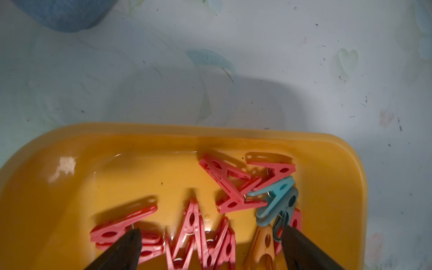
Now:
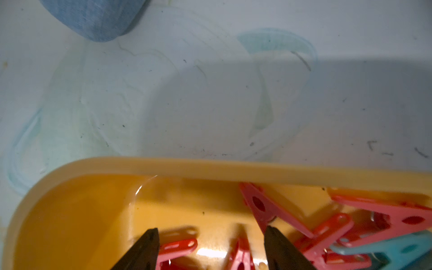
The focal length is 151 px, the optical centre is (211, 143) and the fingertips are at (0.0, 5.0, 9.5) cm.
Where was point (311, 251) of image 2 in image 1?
[237, 195]
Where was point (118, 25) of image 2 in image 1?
[83, 22]
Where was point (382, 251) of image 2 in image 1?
[271, 190]
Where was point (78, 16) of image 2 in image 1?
[44, 7]
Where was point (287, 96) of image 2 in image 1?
[219, 97]
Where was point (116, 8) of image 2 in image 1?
[84, 9]
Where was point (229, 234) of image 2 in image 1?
[182, 197]
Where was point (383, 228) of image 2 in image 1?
[271, 177]
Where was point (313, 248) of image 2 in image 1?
[239, 193]
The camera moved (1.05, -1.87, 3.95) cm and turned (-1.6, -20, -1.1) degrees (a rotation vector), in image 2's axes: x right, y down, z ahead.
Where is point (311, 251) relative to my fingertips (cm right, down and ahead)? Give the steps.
Same point in image 1: (237, 195)
Lens distortion: small
With the camera's turn undone = (237, 195) rotated by (1.6, 20, 1.1) degrees = (296, 198)
Parallax in y = 198 - 251 = -53 px
Pixels from centre = 198 - 143 = 55 px
Depth = (focal length * move down - pixels from centre * move ahead) / parallax = (151 * (-1.87) - 55 * 3.95) / (-53) = (-282.37 - 217.25) / (-53) = -499.62 / (-53) = 9.4 cm
Right of the camera ≈ 6.3 cm
Down from the camera ≈ 6.3 cm
Offset = (right, down, depth) - fingertips = (6.3, 6.3, 9.4) - (0.0, 5.0, 9.5) = (6.3, 1.3, -0.1) cm
Between the fingers? no
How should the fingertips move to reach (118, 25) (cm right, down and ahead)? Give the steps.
Same point in image 1: (83, 22)
Lens distortion: small
With the camera's turn undone = (83, 22) rotated by (1.6, 20, 1.1) degrees = (155, 37)
Parallax in x = 155 - 118 = 37 px
Pixels from centre = 155 - 211 = -56 px
Depth = (focal length * move right - pixels from centre * move ahead) / parallax = (151 * 1.05 - (-56) * 3.95) / 37 = (158.55 - (-221.2)) / 37 = 379.75 / 37 = 10.3 cm
Right of the camera ≈ -6.3 cm
Down from the camera ≈ -7.5 cm
Offset = (right, down, depth) - fingertips = (-6.3, -7.5, 10.3) - (0.0, 5.0, 9.5) = (-6.3, -12.5, 0.8) cm
Between the fingers? no
